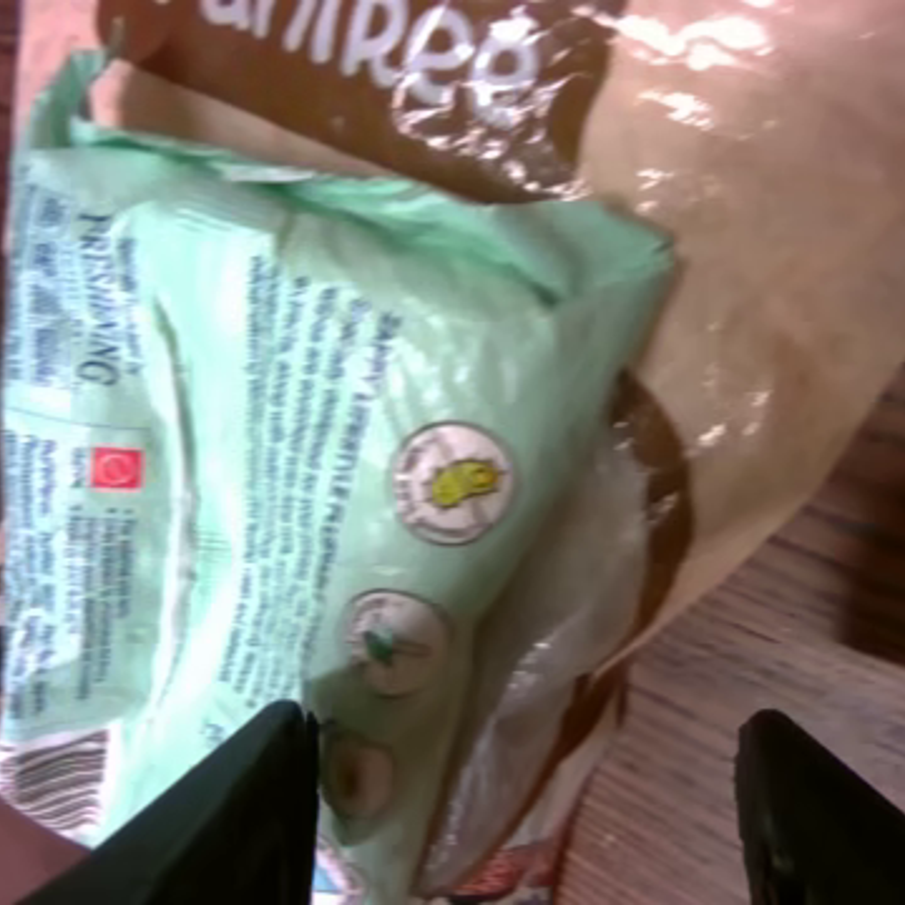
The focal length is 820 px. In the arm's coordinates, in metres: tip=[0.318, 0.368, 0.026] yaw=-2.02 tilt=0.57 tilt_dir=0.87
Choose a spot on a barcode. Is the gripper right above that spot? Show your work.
Barcode: pixel (46, 778)
Where the gripper would land: (623, 668)
Error right in the picture ≈ -0.071 m
Error up in the picture ≈ -0.019 m
Picture right, in the arm's axes = (cos(yaw), sin(yaw)) = (cos(-2.02), sin(-2.02)) = (-0.434, -0.901)
Picture up, in the arm's axes = (-sin(yaw), cos(yaw)) = (0.901, -0.434)
Move = error right * picture right + error up * picture up = -0.071 * (-0.434, -0.901) + (-0.019) * (0.901, -0.434) = (0.014, 0.072) m
Goal = tip + move = (0.318, 0.368) + (0.014, 0.072) = (0.332, 0.440) m
Length of the move = sqrt(0.014^2 + 0.072^2) = 0.073 m
Lined up (within 0.02 m)? 0.073 >= 0.02, so no
